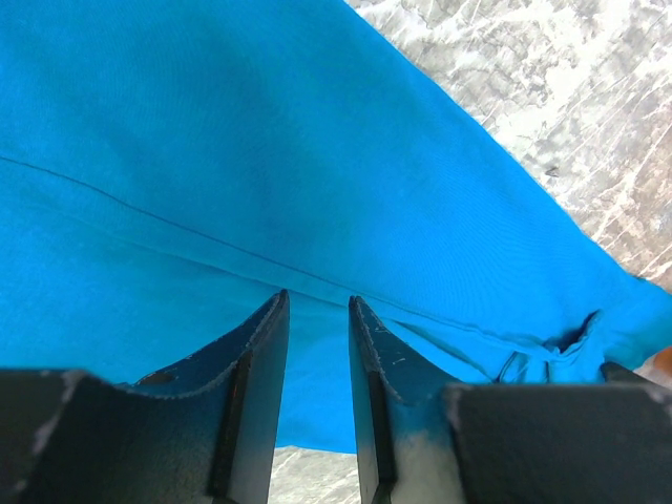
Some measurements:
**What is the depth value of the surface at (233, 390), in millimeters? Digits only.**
73

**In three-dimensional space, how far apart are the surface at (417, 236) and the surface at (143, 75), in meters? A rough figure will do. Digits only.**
0.15

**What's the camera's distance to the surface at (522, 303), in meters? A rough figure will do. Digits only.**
0.30

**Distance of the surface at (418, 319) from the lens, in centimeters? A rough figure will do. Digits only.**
25

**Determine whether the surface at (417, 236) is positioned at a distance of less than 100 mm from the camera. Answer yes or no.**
No.

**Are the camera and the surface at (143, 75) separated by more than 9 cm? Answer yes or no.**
Yes.

